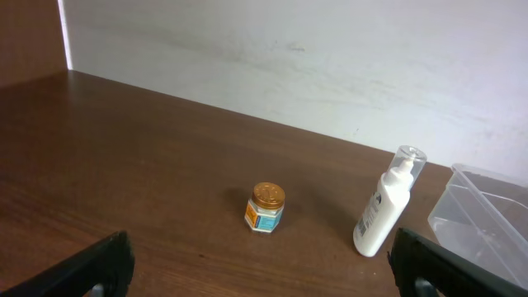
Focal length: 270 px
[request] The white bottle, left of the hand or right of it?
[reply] right
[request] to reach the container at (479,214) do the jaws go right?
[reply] yep
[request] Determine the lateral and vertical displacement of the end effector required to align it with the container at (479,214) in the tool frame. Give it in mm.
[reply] right 249 and down 132
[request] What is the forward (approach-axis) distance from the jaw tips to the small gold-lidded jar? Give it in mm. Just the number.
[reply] 172
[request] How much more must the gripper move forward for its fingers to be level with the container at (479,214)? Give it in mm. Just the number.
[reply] 173
